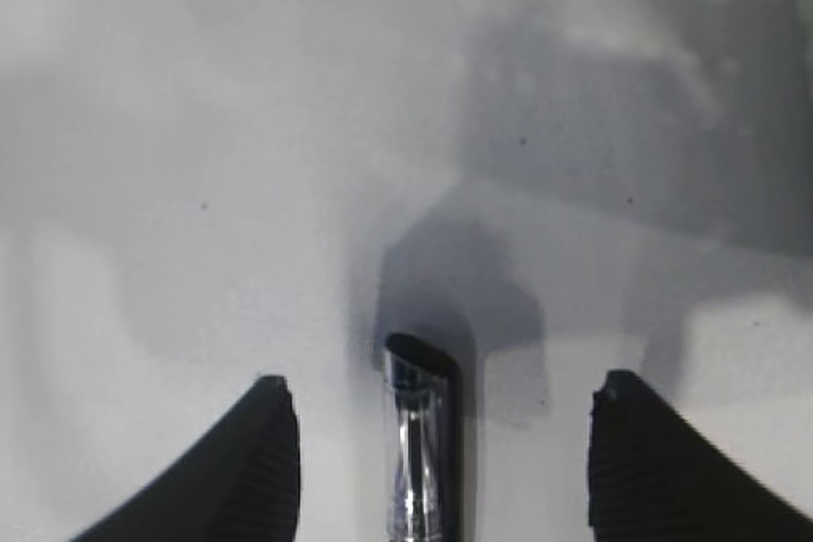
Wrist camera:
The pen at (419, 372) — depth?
approximately 130 mm

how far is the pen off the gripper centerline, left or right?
left 3 mm

